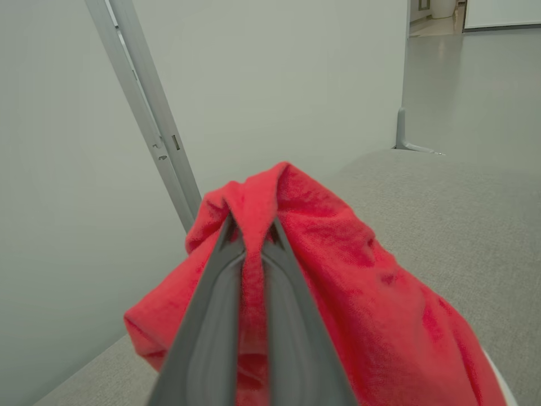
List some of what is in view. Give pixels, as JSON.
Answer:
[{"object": "garment", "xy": [330, 265]}]

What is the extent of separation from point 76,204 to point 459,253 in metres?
0.531

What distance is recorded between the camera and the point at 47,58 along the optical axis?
0.285 meters

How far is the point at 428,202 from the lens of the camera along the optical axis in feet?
1.617

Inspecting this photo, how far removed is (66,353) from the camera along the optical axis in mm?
420

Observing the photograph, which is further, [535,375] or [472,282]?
[472,282]

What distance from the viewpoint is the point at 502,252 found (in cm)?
38.0

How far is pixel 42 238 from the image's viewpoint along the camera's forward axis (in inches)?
14.16

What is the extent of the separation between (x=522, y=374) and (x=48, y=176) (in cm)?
55.8

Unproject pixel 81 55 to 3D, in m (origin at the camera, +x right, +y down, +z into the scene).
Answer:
(-0.238, -0.187, 0.312)

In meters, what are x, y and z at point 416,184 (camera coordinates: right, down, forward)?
(0.273, -0.036, 0.547)

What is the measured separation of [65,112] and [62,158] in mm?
61

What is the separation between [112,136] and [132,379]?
315 millimetres

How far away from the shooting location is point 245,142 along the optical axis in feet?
1.751

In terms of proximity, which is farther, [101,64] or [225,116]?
[225,116]

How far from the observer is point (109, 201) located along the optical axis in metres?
0.394

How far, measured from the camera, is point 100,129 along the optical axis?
35.6cm

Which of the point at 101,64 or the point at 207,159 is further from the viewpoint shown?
the point at 207,159
